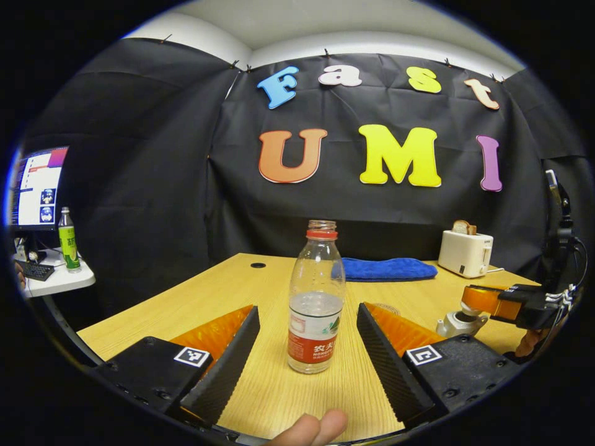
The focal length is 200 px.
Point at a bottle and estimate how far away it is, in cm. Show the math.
Location: (319, 273)
Opposite edges: (289, 296), (344, 297)
Apparent size = √((344 − 289)² + (297 − 296)²) = 55 px
True size ≈ 5.1 cm
Distance = focal length × true size / apparent size = 200 × 5.1 / 55 = 18.5 cm
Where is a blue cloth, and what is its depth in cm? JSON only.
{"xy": [393, 270], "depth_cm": 53.7}
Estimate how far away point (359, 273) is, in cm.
53.4
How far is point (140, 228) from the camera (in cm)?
53.9
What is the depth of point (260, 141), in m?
0.787
